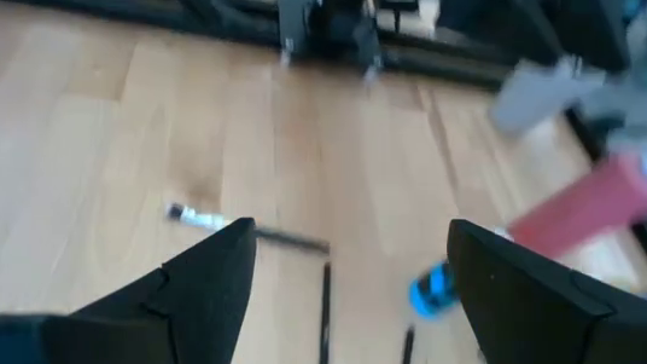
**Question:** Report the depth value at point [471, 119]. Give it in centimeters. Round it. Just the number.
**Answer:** 50

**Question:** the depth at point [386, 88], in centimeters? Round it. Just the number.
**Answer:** 48

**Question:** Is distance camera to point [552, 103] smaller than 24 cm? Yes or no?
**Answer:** No.

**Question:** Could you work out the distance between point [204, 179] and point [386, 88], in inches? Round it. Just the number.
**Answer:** 10

